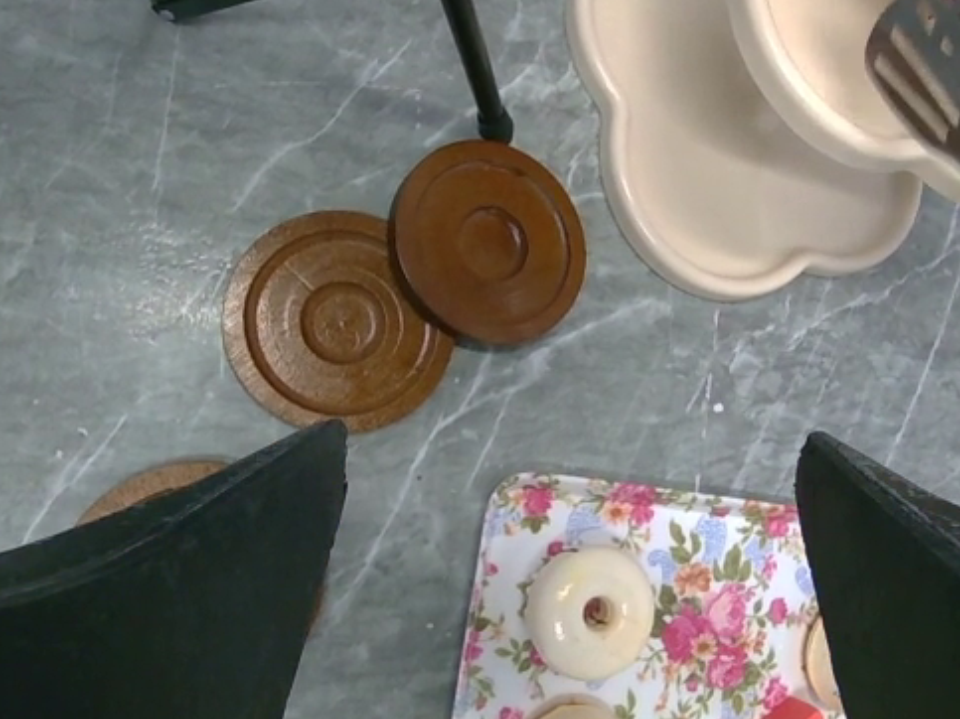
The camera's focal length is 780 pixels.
(1) gripper aperture needed for the white-iced toy doughnut at (591, 598)? No need to be exact.
Solution: 67 mm
(2) Which is the more distant of the white-iced toy doughnut at (591, 598) and the floral tray?
Solution: the floral tray
